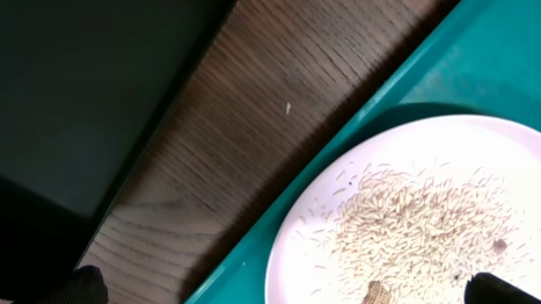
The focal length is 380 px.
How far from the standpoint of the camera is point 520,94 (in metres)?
0.188

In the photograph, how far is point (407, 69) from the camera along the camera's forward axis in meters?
0.170

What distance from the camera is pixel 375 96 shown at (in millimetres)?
175

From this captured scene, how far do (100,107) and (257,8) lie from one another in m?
0.091

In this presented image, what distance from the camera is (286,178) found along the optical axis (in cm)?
20.2

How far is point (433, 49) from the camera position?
0.172 m

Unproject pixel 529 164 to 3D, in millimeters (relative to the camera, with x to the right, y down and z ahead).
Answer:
(138, 6, 192)

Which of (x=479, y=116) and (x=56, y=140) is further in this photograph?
(x=56, y=140)

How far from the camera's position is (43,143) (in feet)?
0.634

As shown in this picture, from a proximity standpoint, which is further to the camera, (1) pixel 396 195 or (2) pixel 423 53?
(1) pixel 396 195

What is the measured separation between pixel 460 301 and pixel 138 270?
0.188 meters

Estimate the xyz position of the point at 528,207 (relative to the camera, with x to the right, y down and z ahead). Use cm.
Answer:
(14.4, 3.1, 20.2)

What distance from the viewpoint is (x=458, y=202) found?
0.199m

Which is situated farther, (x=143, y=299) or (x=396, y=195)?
(x=143, y=299)

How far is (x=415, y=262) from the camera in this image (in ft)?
0.679

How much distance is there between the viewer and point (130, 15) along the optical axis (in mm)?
177

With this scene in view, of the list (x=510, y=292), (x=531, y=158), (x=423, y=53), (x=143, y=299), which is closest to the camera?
(x=510, y=292)

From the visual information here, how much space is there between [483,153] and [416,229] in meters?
0.053

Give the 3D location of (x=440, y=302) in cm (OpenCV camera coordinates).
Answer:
(10.0, 8.8, 21.6)

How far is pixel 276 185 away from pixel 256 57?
0.067 meters

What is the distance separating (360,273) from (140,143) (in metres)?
0.139

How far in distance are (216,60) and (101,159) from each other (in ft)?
0.256

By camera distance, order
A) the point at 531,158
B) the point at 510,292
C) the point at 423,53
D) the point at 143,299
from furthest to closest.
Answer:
the point at 143,299
the point at 531,158
the point at 423,53
the point at 510,292
